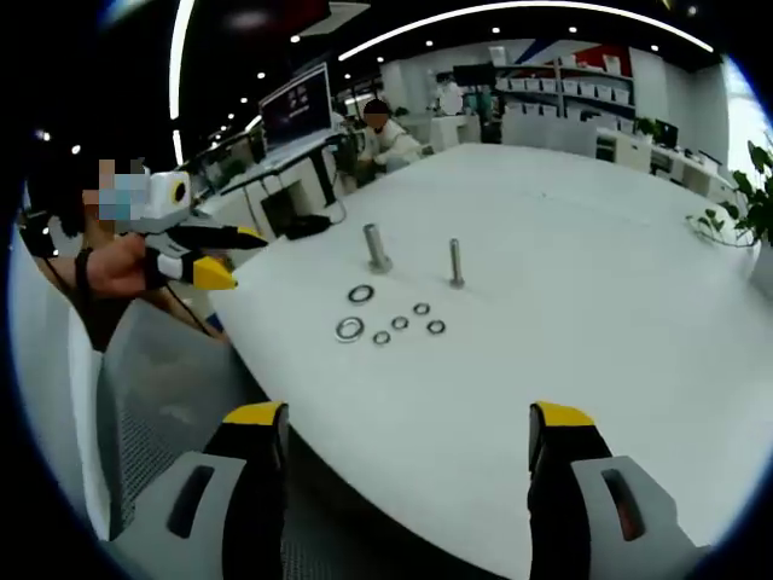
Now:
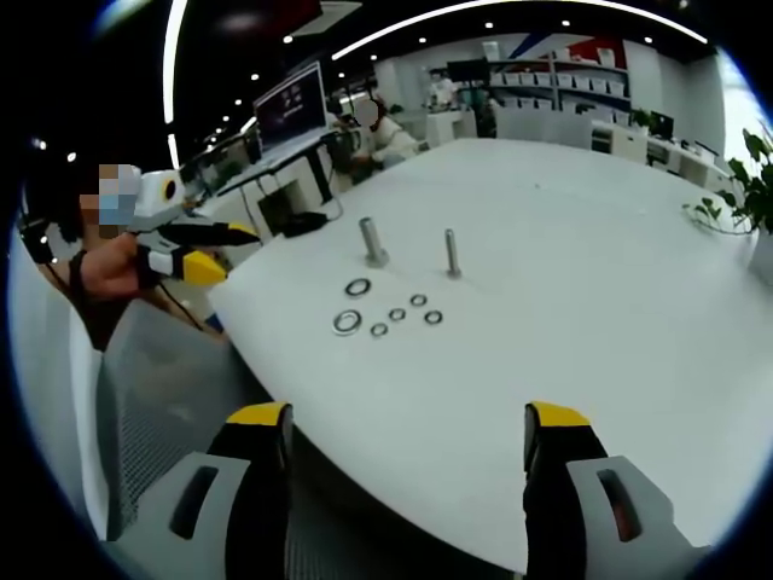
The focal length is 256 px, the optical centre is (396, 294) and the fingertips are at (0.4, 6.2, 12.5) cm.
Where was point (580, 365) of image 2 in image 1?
[581, 376]
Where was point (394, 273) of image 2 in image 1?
[397, 280]
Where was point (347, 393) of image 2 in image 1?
[348, 401]
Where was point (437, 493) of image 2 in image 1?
[436, 500]
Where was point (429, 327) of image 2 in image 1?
[432, 336]
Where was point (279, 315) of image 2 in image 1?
[280, 319]
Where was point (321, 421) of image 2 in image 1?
[320, 424]
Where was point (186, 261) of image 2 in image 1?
[196, 266]
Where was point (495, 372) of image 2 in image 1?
[497, 384]
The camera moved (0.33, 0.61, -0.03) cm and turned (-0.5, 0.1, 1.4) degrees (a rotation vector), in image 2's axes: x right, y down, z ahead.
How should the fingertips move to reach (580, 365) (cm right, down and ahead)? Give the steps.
In image 1: (581, 376)
Lens distortion: too large to triangulate
Depth: about 17.6 cm
Right of the camera: about 16.2 cm
Down from the camera: about 6.2 cm
Offset = (right, down, depth) - fingertips = (16.2, 6.2, 17.6) - (0.4, 6.2, 12.5) = (15.8, 0.0, 5.1) cm
If I closed now, would that point be between the fingertips? no
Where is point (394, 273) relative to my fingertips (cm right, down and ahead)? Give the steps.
In image 1: (397, 280)
Lens distortion: small
With the camera's turn undone = (397, 280) rotated by (0.5, -0.1, -1.4) degrees = (396, 278)
Shift in y = 278 - 273 = 5 px, too small to triangulate
Depth: about 33.6 cm
Right of the camera = (x - centre x) * depth / focal length = (394 - 396) * 33.6 / 256 = -0.3 cm
Down from the camera = (y - centre y) * depth / focal length = (273 - 294) * 33.6 / 256 = -2.8 cm
Offset = (right, down, depth) - fingertips = (-0.3, -2.8, 33.6) - (0.4, 6.2, 12.5) = (-0.7, -9.0, 21.1) cm
If I closed now, would that point be between the fingertips? no
